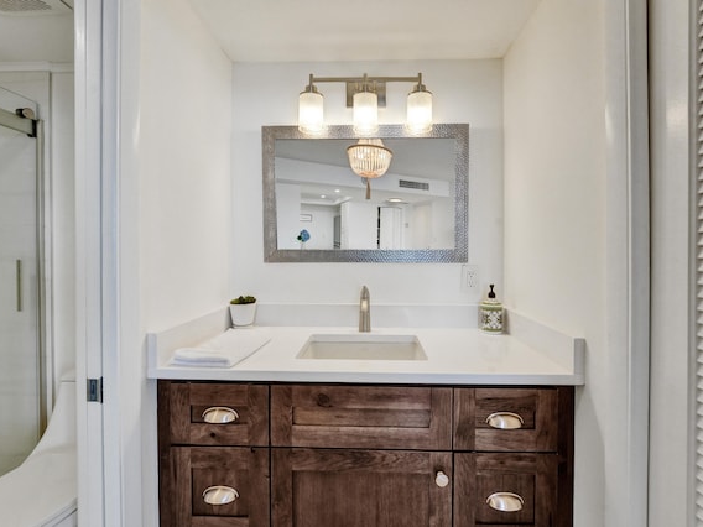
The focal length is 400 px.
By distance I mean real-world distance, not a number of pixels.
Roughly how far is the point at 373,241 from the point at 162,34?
1183mm

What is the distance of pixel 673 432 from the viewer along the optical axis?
951 millimetres

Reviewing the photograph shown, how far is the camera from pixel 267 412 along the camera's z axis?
125cm

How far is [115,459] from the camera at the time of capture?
3.68 ft

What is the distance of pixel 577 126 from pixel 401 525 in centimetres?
134

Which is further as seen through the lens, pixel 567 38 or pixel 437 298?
pixel 437 298

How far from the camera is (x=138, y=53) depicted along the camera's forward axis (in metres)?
1.15

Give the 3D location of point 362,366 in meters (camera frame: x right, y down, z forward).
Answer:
(0.03, 0.33, 1.30)

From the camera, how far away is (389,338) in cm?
182

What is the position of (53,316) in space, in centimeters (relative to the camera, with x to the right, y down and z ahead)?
(-101, 18, 132)

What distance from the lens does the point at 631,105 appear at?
103 centimetres

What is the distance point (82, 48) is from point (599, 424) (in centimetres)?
180

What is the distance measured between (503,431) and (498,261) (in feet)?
3.00

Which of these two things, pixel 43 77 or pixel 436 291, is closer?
pixel 43 77

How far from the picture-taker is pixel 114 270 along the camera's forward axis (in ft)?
3.71

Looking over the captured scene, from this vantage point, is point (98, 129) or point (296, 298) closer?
point (98, 129)

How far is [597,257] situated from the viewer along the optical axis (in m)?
1.14

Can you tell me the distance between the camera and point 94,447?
1.12 m

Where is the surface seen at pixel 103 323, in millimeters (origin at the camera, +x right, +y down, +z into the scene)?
(-715, 173, 1127)

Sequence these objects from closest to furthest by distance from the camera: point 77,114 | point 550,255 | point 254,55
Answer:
point 77,114 < point 550,255 < point 254,55

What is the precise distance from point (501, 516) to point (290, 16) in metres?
1.93

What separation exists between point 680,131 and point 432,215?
1.07 metres

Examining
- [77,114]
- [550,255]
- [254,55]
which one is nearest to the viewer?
[77,114]
